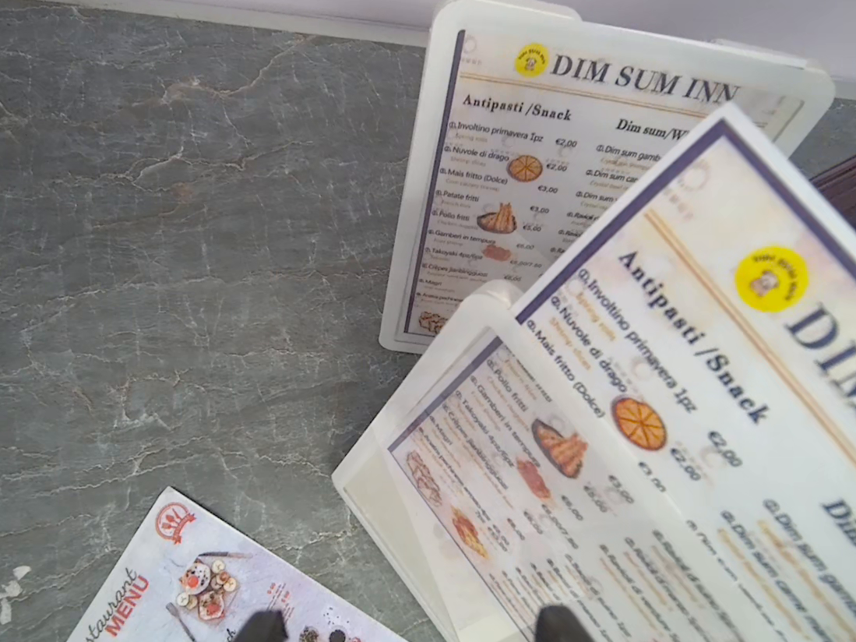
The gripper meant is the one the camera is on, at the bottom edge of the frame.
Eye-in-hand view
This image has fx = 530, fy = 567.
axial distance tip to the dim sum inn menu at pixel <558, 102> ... 0.184m.
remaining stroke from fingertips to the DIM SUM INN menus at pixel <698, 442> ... 0.051m.
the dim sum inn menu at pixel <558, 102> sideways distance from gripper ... Right by 0.068m.
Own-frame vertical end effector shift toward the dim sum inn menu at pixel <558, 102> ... Up.
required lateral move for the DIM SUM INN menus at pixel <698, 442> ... Right.
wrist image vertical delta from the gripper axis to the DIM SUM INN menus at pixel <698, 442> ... Up by 0.003m.
